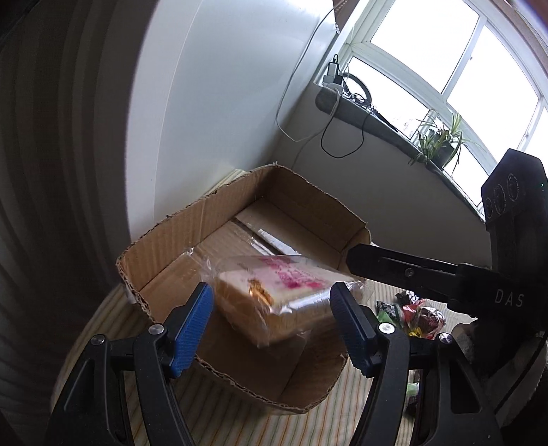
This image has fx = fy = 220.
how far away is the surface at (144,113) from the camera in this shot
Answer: 9.7cm
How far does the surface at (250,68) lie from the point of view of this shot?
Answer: 20.0cm
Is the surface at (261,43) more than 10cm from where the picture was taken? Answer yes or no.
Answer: yes
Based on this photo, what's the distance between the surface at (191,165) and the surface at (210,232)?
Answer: 7.7cm
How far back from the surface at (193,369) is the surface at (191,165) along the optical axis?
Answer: 8.3cm
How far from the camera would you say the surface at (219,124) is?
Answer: 22.4cm
